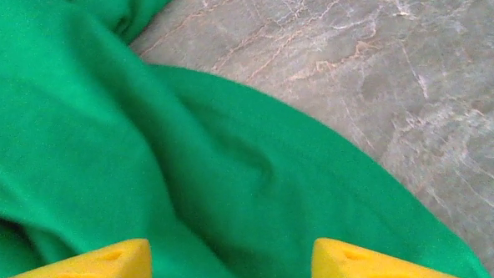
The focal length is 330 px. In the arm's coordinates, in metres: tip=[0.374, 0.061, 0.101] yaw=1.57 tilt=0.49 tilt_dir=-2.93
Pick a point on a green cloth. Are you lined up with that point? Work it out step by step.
Green cloth: pixel (96, 148)
Going straight down, the gripper lands at: (246, 204)
Error right in the picture ~ -0.063 m
Error up in the picture ~ 0.029 m
Picture right, in the arm's axes = (cos(yaw), sin(yaw)) = (cos(1.57), sin(1.57)) = (0.001, 1.000)
Picture up, in the arm's axes = (-sin(yaw), cos(yaw)) = (-1.000, 0.001)
Move = error right * picture right + error up * picture up = -0.063 * (0.001, 1.000) + 0.029 * (-1.000, 0.001) = (-0.029, -0.063) m
Target = tip + move = (0.374, 0.061) + (-0.029, -0.063) = (0.345, -0.002) m
Distance to move = sqrt((-0.029)**2 + (-0.063)**2) = 0.069 m
Lined up (within 0.02 m)? 0.069 >= 0.02, so no
